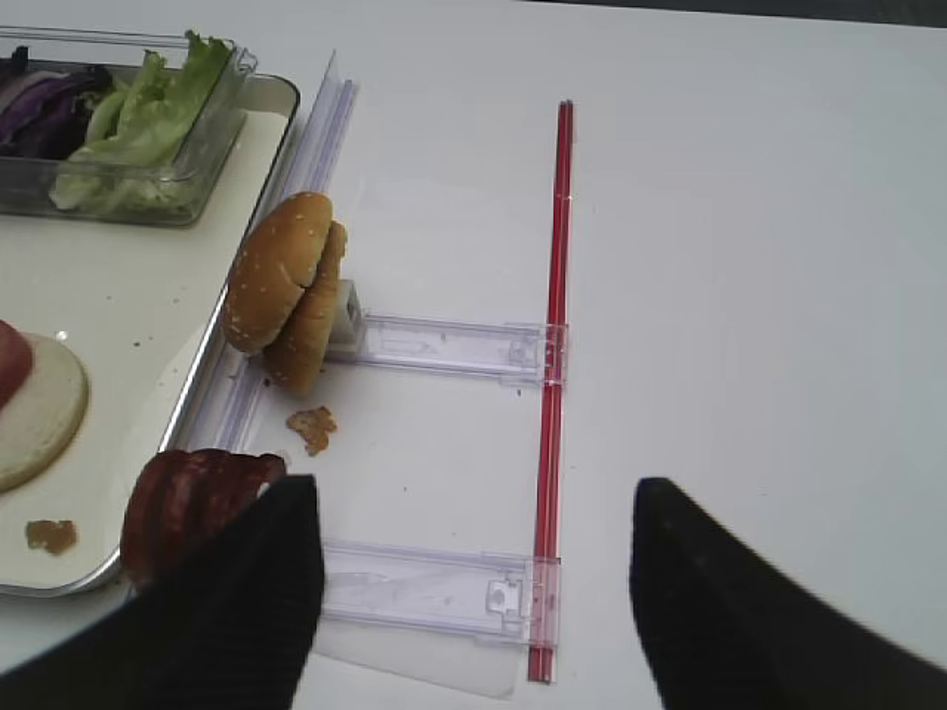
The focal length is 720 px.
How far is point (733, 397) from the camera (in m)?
0.388
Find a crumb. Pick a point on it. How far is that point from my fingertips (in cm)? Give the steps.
Where the fingertips would meet: at (476, 532), depth ≈ 11.9 cm
Crumb: at (311, 428), depth ≈ 37.3 cm
Forward = object depth - fingertip depth = 37.3 - 11.9 = 25.4 cm
Right of the fingertips ≈ -8.5 cm
Down from the fingertips ≈ 1.6 cm
Total distance = √(forward² + right² + down²) = √(25.4² + (-8.5)² + 1.6²) = 26.8 cm
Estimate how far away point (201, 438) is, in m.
0.371
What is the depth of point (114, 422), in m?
0.373
